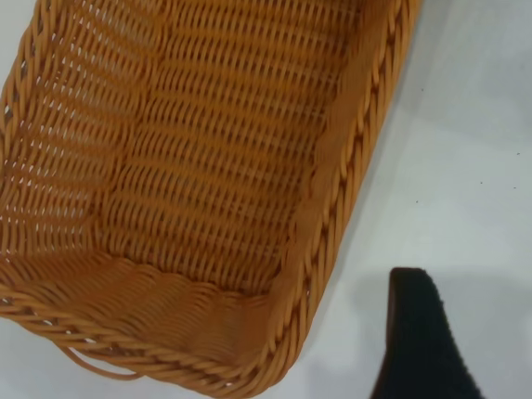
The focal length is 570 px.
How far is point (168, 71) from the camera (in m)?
0.372
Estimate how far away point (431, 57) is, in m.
0.357
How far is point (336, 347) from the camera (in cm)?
33.6
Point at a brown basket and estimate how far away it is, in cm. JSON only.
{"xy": [195, 101], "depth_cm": 36.9}
